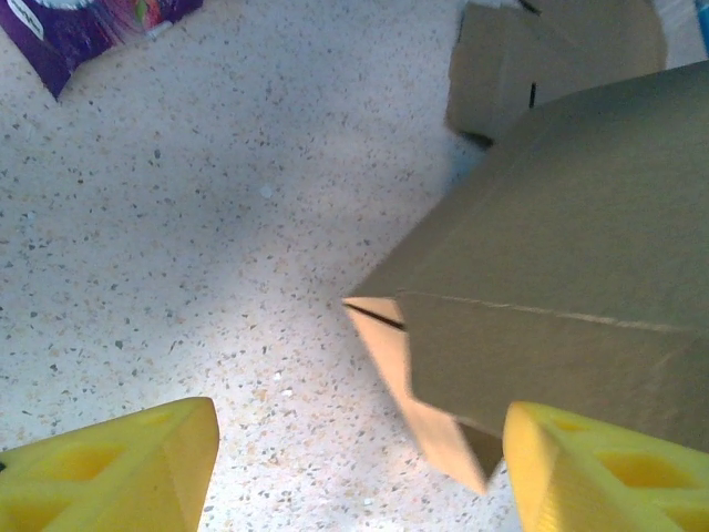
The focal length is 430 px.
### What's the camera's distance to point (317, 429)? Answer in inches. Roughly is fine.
10 in.

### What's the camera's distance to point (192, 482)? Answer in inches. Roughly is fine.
3 in.

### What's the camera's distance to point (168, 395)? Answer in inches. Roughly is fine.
9 in.

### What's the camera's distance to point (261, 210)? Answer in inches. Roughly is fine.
10 in.

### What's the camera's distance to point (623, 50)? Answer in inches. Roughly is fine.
19 in.

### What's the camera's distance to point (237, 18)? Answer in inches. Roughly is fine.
11 in.

